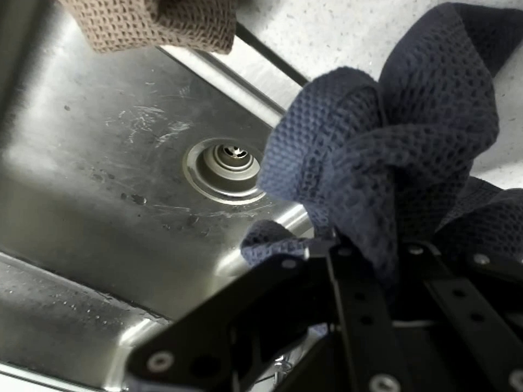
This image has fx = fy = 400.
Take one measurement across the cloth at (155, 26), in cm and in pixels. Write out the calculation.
True span ≈ 8.7 cm
Edge pixels: (79, 26), (235, 26)
Apparent span = 235 − 79 = 156 px
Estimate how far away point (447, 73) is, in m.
0.14
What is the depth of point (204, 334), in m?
0.09
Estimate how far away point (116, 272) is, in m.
0.55
